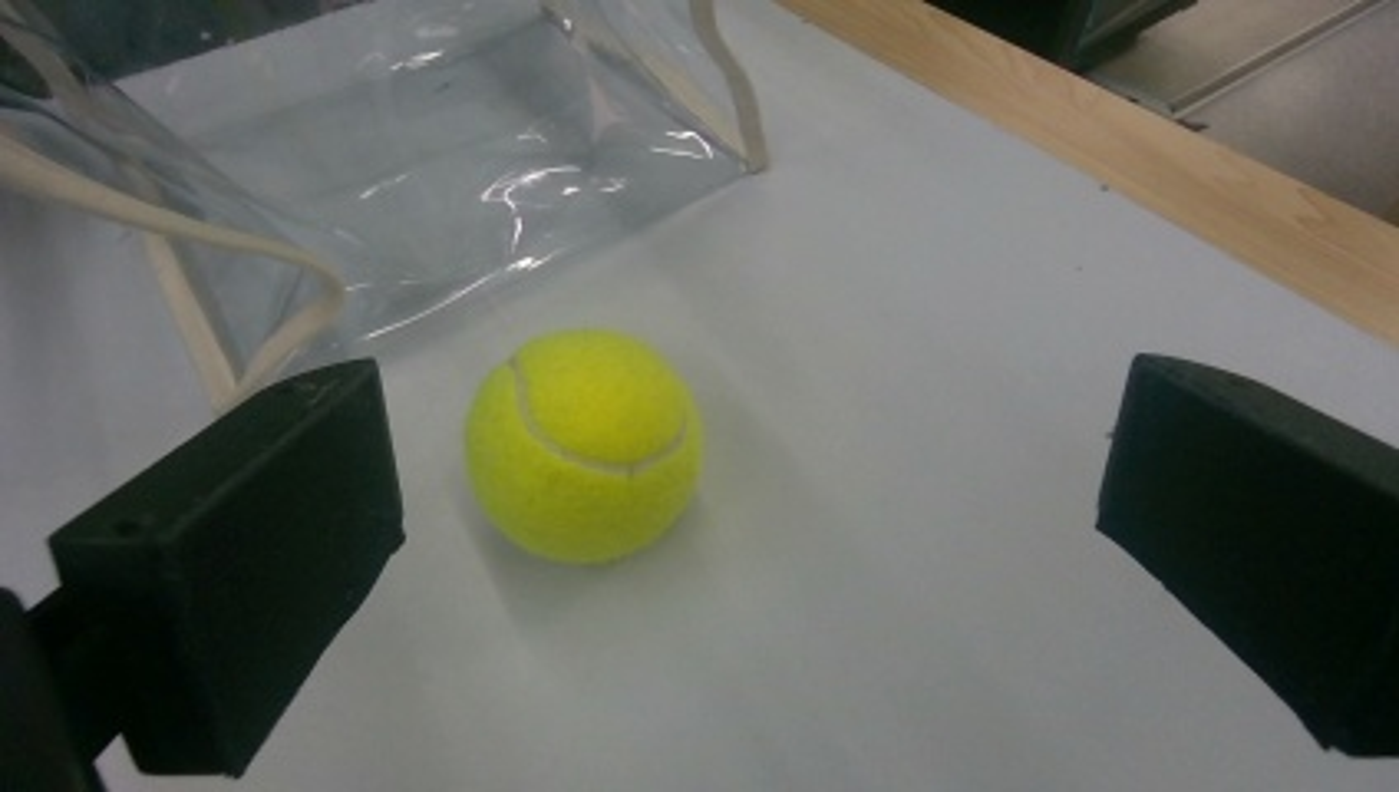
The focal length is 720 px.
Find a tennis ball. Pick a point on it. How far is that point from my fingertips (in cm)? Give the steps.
Where the fingertips would meet: pixel (755, 437), depth ≈ 11.2 cm
Tennis ball: pixel (585, 433), depth ≈ 17.8 cm
Ahead = object depth - fingertip depth = 17.8 - 11.2 = 6.6 cm
Right of the fingertips ≈ -3.7 cm
Down from the fingertips ≈ 0.3 cm
Straight-line distance = √(ahead² + right² + down²) = √(6.6² + (-3.7)² + 0.3²) = 7.6 cm
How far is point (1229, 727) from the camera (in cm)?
18.4
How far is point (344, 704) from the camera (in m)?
0.199
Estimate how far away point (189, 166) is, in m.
0.359
